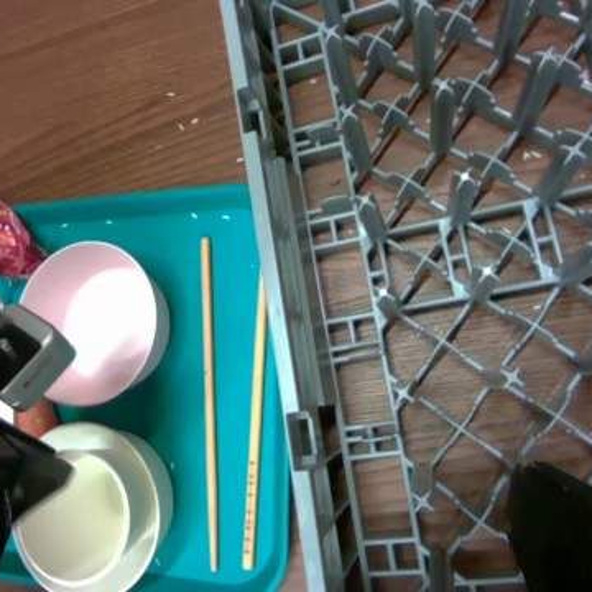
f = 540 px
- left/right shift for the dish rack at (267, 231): Right by 3 mm.
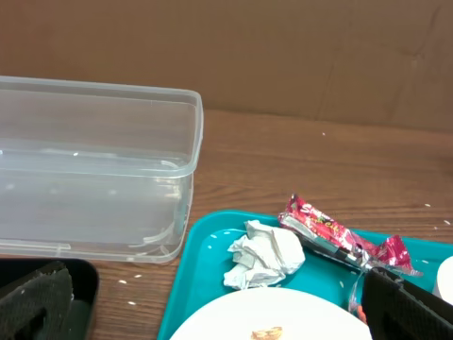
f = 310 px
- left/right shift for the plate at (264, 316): Right by 38 mm.
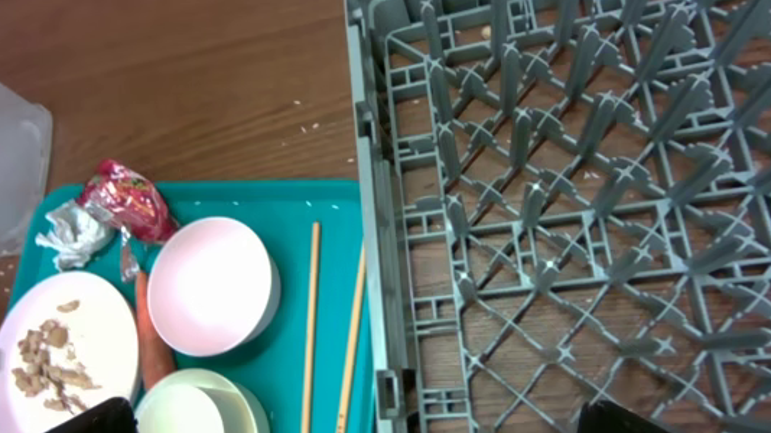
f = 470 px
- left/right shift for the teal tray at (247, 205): Left by 111 mm.
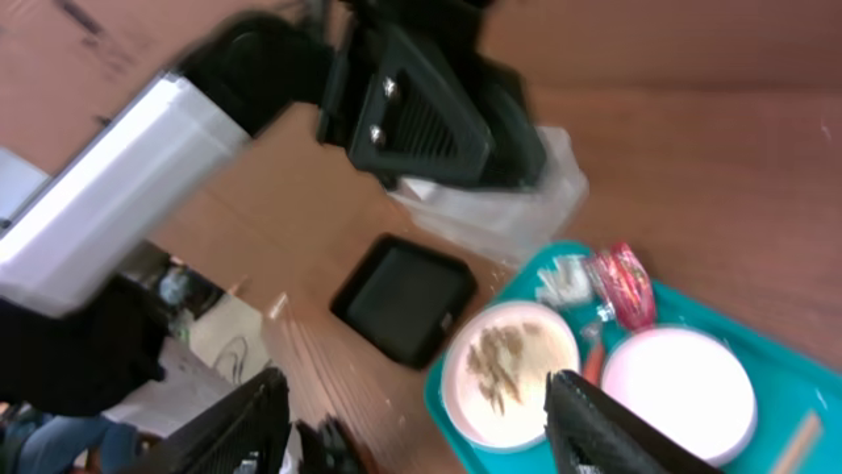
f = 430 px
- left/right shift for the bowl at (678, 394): Right by 244 mm.
